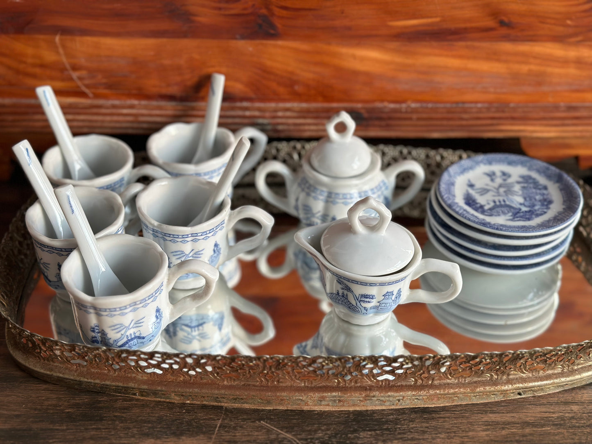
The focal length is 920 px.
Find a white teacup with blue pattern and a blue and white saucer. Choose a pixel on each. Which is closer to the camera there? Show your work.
White teacup with blue pattern: pixel (143, 296), depth ≈ 40.1 cm
Blue and white saucer: pixel (509, 195), depth ≈ 50.4 cm
Comparison: 40.1 < 50.4
Answer: white teacup with blue pattern
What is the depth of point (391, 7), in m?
0.498
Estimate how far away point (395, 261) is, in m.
0.417
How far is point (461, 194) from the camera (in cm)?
50.2
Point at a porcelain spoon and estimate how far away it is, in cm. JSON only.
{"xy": [89, 245], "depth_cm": 41.3}
